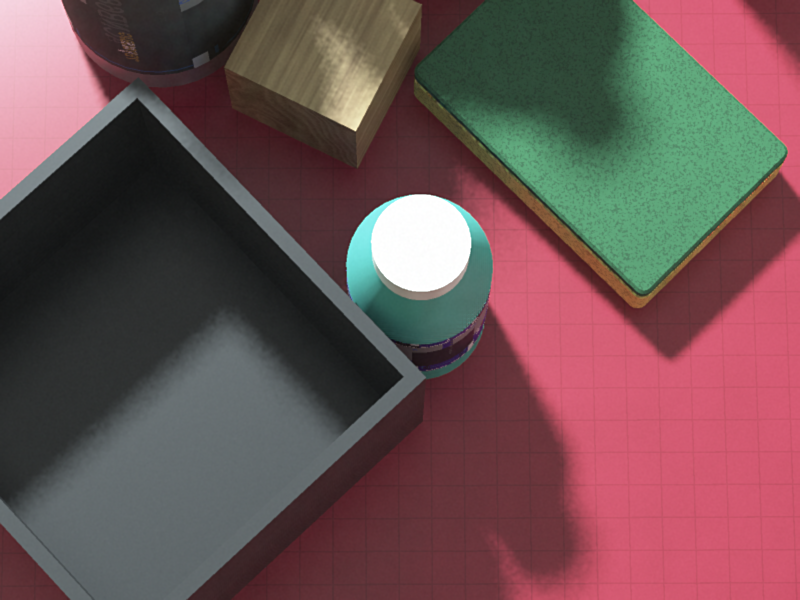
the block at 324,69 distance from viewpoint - 90.1 centimetres
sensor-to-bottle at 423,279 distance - 82.9 centimetres
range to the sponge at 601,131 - 92.0 centimetres
